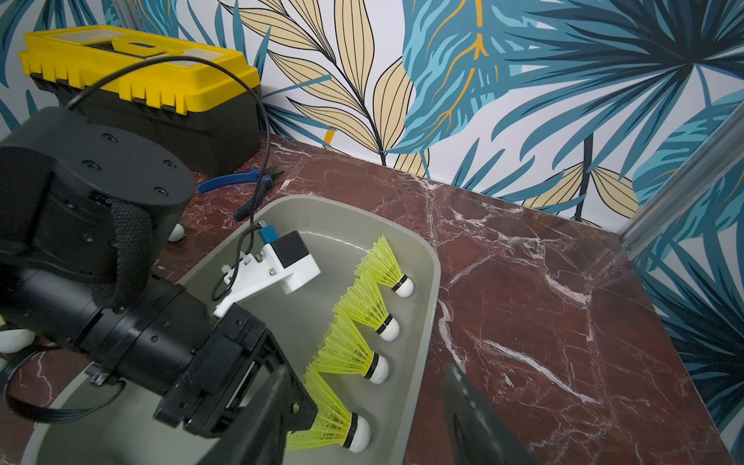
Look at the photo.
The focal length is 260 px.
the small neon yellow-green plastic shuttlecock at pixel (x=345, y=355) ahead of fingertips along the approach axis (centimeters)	12.1
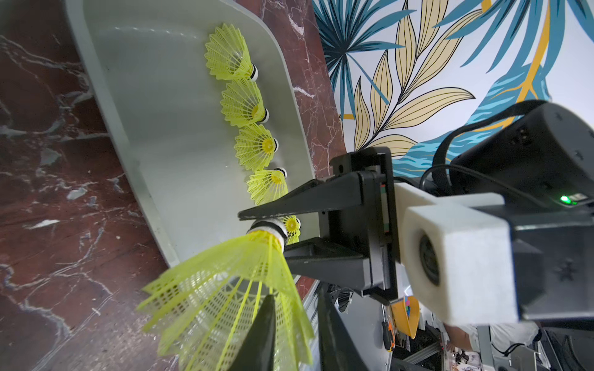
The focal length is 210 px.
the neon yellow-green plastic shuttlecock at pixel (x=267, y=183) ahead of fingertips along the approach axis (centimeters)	24.4
